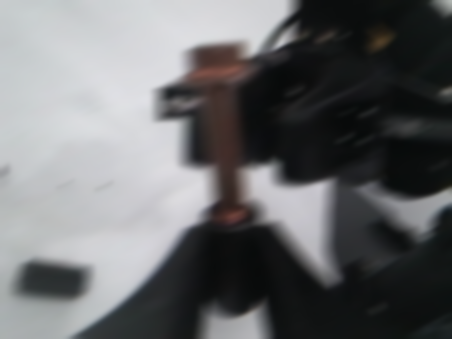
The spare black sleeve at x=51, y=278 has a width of 1.8 centimeters.
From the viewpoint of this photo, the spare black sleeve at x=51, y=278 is 19.0 centimeters away.
